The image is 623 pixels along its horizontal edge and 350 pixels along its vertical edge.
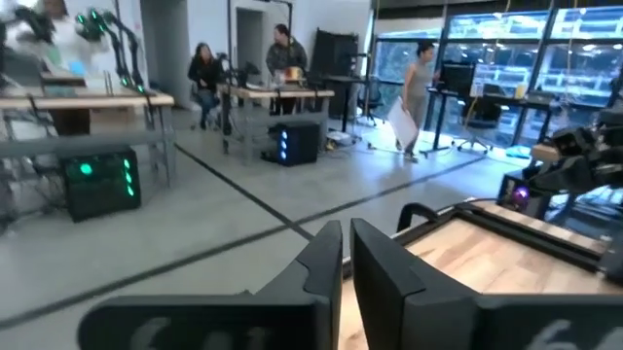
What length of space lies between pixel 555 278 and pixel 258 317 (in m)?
0.791

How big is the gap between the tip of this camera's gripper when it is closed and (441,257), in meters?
0.637

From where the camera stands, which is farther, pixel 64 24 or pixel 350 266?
pixel 64 24

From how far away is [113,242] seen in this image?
2.065 m

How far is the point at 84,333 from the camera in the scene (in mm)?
37

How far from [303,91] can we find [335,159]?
38.12 inches

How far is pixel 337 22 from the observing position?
16.411ft

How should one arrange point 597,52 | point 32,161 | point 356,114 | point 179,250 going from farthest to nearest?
point 356,114
point 597,52
point 32,161
point 179,250

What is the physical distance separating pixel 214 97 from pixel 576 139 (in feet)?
14.310

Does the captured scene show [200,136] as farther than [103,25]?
Yes

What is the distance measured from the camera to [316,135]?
376.8 cm

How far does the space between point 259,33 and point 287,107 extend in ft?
5.469

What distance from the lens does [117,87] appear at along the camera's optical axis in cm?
259.7

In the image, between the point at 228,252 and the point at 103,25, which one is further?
the point at 103,25

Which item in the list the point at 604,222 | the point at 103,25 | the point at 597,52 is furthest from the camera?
the point at 597,52

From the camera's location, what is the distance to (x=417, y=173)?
3.810m

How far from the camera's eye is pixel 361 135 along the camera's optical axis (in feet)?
17.397

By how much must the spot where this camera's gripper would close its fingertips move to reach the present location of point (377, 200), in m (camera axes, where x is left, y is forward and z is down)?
(-0.585, 2.901, 0.196)

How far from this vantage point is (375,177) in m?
3.572

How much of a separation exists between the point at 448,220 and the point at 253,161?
10.431ft

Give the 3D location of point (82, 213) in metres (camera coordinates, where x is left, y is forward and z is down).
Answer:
(1.695, 2.275, 0.256)

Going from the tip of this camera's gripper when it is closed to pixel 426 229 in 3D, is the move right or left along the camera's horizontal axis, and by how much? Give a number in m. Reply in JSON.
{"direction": "right", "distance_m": 0.262}

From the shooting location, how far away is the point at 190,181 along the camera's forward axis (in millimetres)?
3123

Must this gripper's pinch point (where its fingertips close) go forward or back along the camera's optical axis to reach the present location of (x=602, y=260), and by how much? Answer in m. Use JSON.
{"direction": "forward", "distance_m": 0.547}

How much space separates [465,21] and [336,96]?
84.11 inches

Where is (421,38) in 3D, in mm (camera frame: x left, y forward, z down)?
(-1668, 4921, -2198)

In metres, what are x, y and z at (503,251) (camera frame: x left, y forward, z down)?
(-0.429, 0.709, 0.166)
